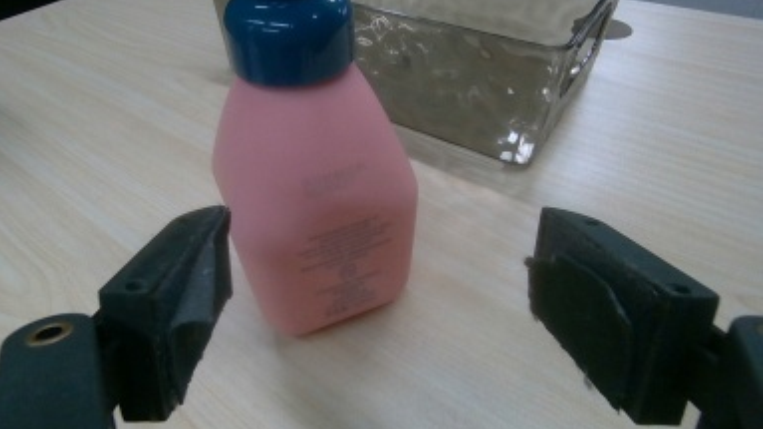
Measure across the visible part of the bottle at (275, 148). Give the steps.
Actual size ≈ 6.1 cm
Opposite edges: (214, 171), (381, 109)
Apparent size = √((381 − 214)² + (171 − 109)²) = 178 px
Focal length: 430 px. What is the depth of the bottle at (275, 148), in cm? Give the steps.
Distance from the camera = focal length × actual size ÷ apparent size = 430 × 6.1 ÷ 178 = 14.7 cm
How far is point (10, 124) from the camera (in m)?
0.325
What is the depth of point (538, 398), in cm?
17.0
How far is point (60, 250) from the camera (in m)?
0.235
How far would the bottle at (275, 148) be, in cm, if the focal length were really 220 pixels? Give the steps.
Distance from the camera = focal length × actual size ÷ apparent size = 220 × 6.1 ÷ 178 = 7.5 cm
